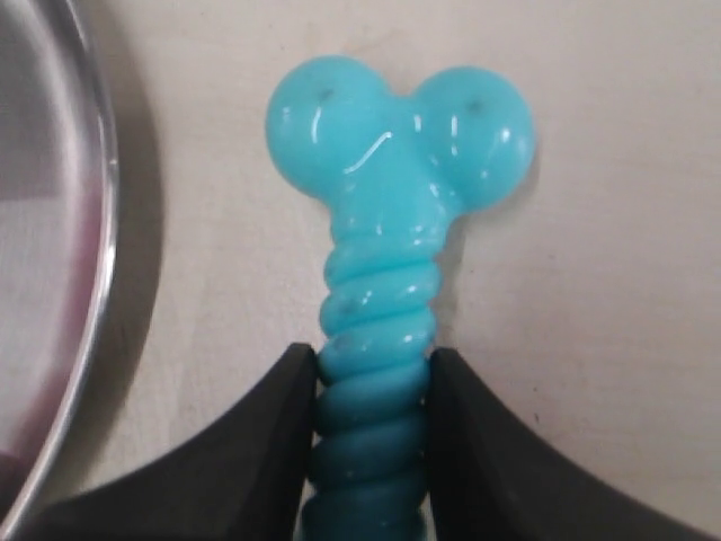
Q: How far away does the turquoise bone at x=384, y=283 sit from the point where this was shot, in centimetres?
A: Somewhere near 11.4 centimetres.
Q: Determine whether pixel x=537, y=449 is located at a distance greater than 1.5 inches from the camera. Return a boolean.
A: true
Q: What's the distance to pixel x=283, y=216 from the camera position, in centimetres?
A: That's 14.8 centimetres.
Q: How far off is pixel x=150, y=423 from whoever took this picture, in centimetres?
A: 14.5 centimetres from the camera.
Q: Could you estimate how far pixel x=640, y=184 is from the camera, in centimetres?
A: Somewhere near 13.5 centimetres.
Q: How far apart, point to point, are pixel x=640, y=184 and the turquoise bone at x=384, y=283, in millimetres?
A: They're about 69 millimetres apart.
